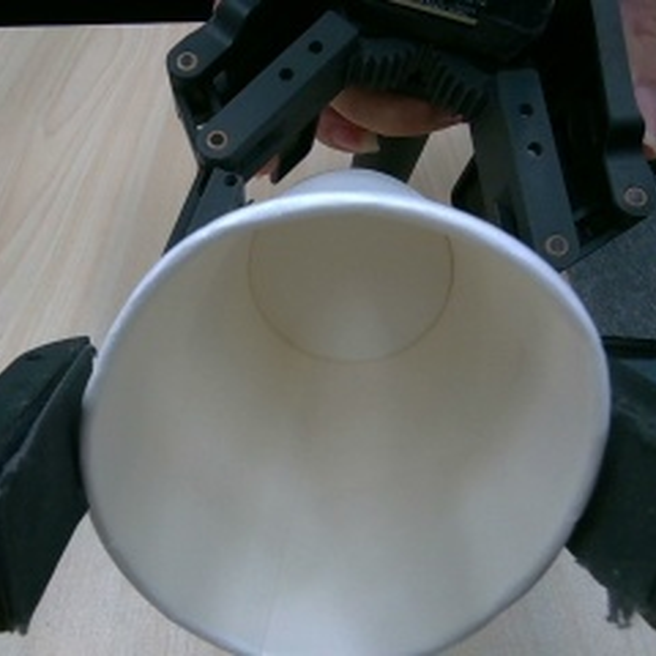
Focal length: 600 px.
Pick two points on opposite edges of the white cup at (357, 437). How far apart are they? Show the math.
True size ≈ 6.5 cm
Endpoints: (118, 317), (565, 541)
Size in pixels = sqrt((565 - 118)^2 + (541 - 317)^2) = 500 px
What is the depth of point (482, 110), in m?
0.14
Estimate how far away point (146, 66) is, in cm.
36.5
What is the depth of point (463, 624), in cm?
8.2
